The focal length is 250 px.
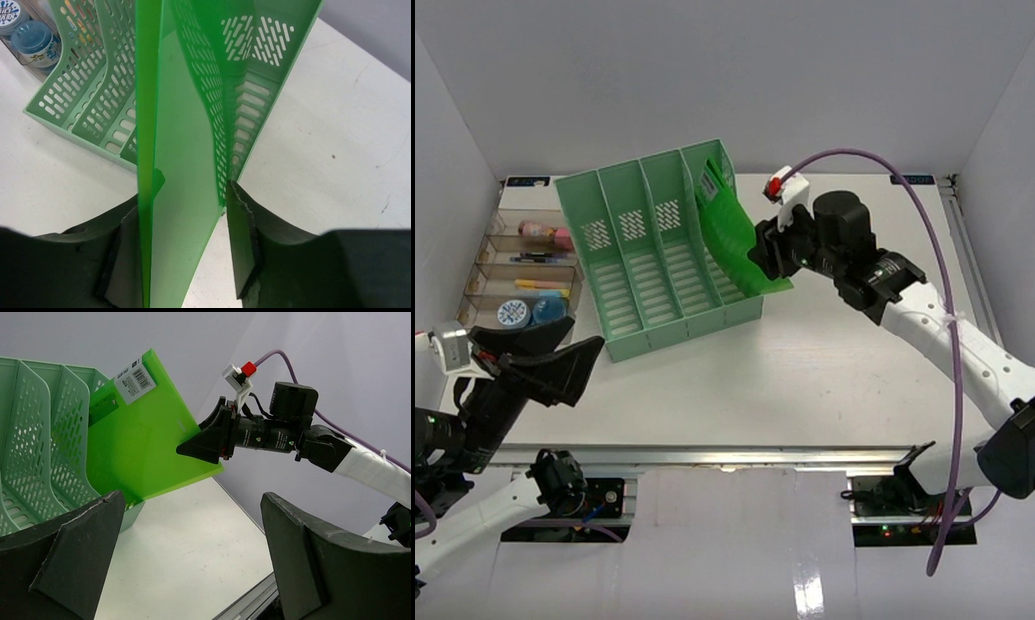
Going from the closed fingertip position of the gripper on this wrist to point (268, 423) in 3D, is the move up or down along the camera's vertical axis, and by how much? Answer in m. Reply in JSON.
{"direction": "up", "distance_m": 0.093}

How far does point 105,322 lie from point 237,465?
0.66 meters

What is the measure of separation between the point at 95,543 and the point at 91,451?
1.530ft

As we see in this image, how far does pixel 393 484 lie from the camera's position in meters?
0.43

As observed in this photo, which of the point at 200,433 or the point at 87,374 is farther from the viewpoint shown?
the point at 87,374

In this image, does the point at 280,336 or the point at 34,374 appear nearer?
the point at 34,374

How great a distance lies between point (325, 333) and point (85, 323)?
2.366ft

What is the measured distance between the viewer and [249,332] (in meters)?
0.97

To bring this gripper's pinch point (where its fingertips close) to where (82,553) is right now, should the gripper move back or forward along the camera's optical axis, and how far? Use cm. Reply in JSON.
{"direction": "back", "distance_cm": 4.9}

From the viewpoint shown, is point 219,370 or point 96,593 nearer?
point 96,593

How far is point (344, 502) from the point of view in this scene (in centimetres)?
79.4

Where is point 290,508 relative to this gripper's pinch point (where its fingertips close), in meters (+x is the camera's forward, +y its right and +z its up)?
(-0.037, 0.045, -0.001)

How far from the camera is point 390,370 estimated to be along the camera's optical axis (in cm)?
70.3

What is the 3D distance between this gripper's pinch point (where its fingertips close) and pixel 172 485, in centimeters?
38.1

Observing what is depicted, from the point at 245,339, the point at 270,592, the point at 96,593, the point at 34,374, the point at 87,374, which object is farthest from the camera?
the point at 245,339

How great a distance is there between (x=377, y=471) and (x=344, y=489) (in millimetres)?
408

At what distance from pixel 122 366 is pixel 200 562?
0.63 meters

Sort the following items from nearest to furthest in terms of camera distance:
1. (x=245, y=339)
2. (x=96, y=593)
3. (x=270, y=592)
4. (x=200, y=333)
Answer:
(x=96, y=593) < (x=270, y=592) < (x=200, y=333) < (x=245, y=339)

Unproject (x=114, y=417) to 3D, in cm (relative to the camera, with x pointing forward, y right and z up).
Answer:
(48.1, -16.5, 9.7)

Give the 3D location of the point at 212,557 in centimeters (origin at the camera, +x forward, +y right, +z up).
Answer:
(67.5, 3.3, -24.1)

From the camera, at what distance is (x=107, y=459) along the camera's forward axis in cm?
53.4

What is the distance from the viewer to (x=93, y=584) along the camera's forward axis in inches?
4.38

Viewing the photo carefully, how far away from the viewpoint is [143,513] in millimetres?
676

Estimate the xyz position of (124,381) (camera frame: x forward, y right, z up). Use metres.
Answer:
(0.438, -0.132, 0.152)

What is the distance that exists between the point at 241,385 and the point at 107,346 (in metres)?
0.51

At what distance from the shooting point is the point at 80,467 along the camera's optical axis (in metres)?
0.52

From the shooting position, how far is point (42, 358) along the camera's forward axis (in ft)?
2.11
